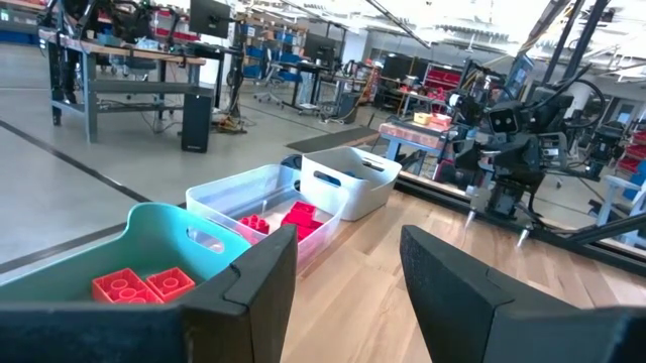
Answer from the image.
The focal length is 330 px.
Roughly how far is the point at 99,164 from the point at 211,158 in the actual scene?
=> 0.95 m.
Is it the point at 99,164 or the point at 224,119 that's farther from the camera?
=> The point at 224,119.
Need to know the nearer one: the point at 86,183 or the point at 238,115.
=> The point at 86,183.
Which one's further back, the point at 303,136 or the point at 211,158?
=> The point at 303,136.
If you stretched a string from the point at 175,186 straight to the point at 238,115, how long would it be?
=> 2.24 m.
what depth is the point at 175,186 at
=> 2.54 m.
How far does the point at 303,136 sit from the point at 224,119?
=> 1.10 m.
